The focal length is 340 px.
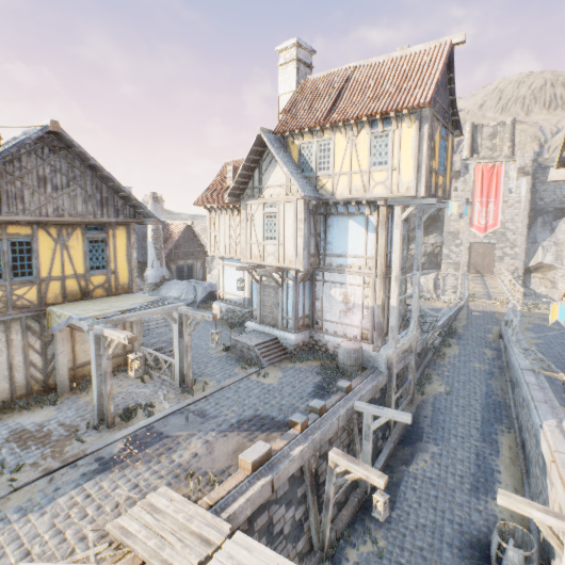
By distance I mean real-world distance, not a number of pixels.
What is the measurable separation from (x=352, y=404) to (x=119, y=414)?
7.15 meters

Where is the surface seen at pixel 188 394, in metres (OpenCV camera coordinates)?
(-3.21, 3.82, 12.19)

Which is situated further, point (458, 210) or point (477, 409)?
point (458, 210)

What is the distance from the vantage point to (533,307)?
2433 cm

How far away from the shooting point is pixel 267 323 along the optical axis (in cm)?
1673

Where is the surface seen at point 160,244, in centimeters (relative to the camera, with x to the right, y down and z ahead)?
(-908, -294, 2598)

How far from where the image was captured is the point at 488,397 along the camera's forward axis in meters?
16.1

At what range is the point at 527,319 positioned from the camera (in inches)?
851

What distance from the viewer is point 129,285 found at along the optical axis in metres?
14.1

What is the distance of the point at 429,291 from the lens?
44.9m

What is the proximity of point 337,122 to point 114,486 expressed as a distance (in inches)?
518

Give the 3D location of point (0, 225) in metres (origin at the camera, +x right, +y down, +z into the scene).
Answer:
(-8.50, -1.77, 10.71)

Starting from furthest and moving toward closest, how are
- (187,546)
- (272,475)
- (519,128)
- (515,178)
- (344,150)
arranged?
1. (519,128)
2. (515,178)
3. (344,150)
4. (272,475)
5. (187,546)

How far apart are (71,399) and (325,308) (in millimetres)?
10004

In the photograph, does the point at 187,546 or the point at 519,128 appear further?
the point at 519,128

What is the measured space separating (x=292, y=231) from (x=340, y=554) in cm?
1100

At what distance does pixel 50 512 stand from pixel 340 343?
982 cm

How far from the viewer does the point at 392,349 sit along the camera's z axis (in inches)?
531

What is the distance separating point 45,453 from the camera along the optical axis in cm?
931

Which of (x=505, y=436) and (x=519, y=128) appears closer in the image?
(x=505, y=436)

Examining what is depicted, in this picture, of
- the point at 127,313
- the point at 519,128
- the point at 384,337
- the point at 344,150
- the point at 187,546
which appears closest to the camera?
the point at 187,546

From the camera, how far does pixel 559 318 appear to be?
707cm

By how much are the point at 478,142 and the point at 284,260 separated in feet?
141
